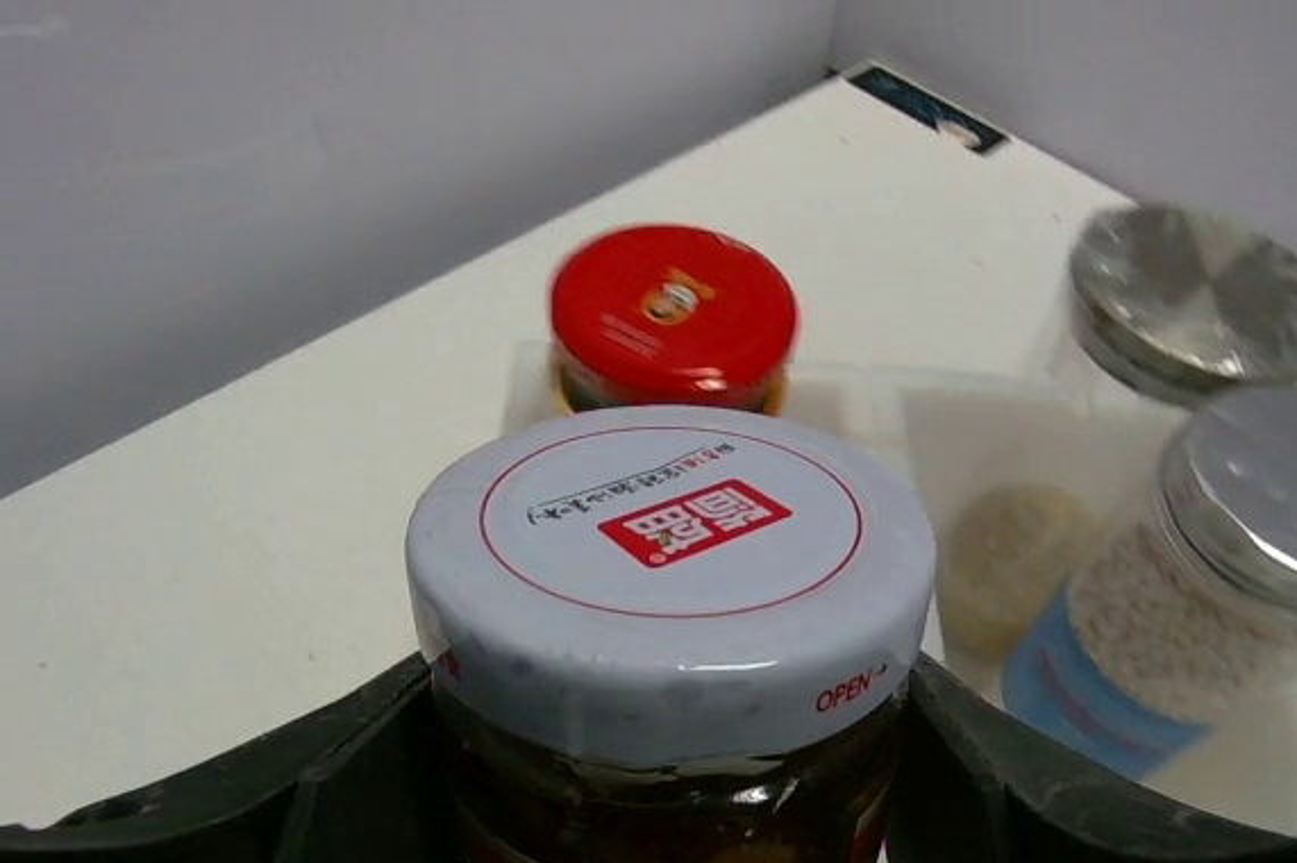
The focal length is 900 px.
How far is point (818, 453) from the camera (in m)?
0.119
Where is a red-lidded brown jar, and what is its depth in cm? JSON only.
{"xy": [668, 316], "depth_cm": 22.2}
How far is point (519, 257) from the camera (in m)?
0.444
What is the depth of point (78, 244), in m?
0.338
